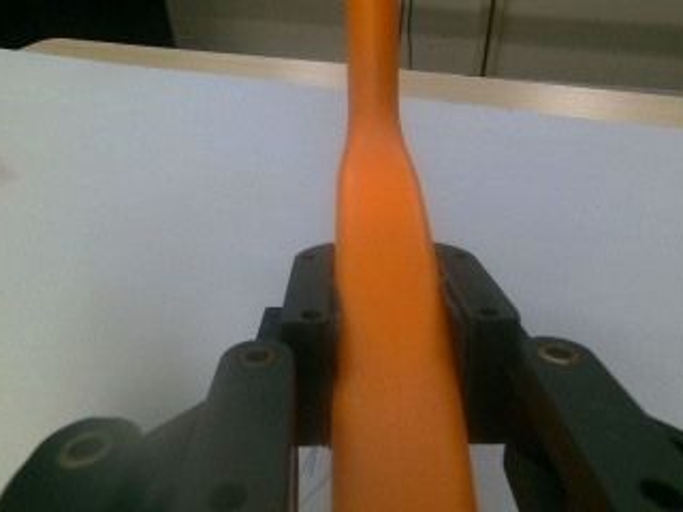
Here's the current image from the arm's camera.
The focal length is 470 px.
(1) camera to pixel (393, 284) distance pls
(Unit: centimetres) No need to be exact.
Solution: roughly 9 centimetres
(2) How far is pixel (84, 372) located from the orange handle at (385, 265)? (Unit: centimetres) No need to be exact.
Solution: roughly 15 centimetres
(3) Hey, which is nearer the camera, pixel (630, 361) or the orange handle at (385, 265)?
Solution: the orange handle at (385, 265)
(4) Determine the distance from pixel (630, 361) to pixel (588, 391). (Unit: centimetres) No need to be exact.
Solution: roughly 14 centimetres
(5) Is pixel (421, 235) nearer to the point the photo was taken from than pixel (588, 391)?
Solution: nope
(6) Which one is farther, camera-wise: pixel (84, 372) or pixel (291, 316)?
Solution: pixel (84, 372)
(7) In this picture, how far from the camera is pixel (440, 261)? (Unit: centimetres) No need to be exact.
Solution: roughly 10 centimetres
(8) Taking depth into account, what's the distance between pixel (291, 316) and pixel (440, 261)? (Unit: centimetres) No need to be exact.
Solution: roughly 4 centimetres
